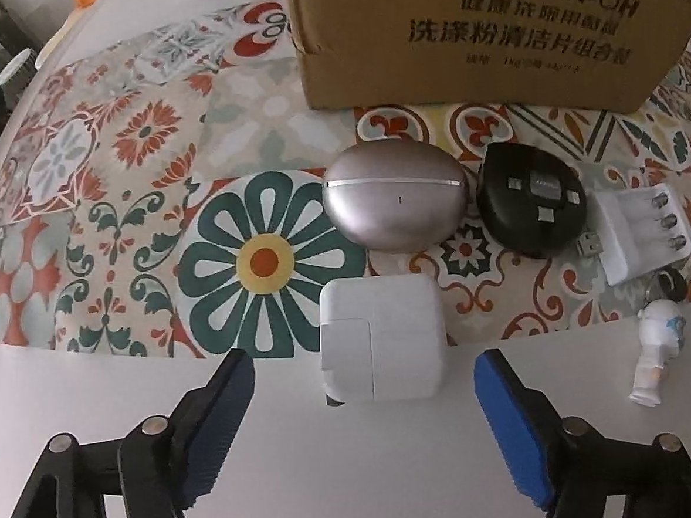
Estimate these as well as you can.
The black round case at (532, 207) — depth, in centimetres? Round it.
14 cm
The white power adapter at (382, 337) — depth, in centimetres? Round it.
12 cm
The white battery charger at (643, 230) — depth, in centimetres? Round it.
15 cm
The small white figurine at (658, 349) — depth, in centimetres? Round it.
12 cm
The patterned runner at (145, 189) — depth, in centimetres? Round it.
18 cm
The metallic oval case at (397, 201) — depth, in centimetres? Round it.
14 cm
